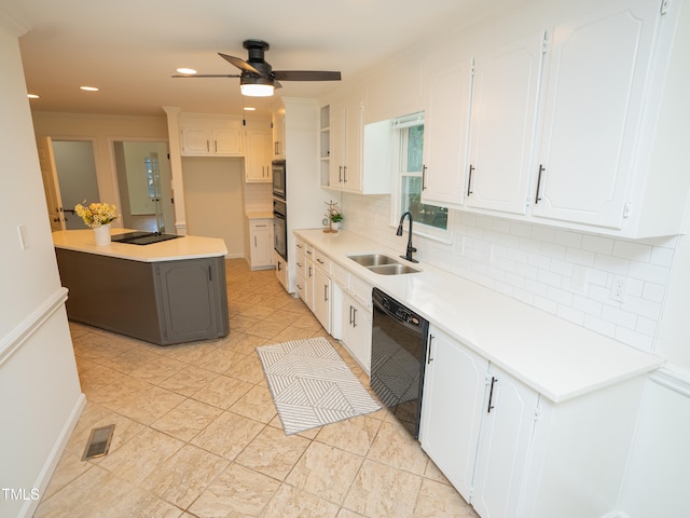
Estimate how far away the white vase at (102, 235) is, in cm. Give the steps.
Edges: (102, 225), (101, 246)
True size ≈ 20.7 cm
Size in the image = √((102 − 101)² + (246 − 225)²) = 21 px
Focal length ≈ 370 px
Distance from the camera = focal length × true size ÷ size in the image = 370 × 20.7 ÷ 21 = 364.7 cm
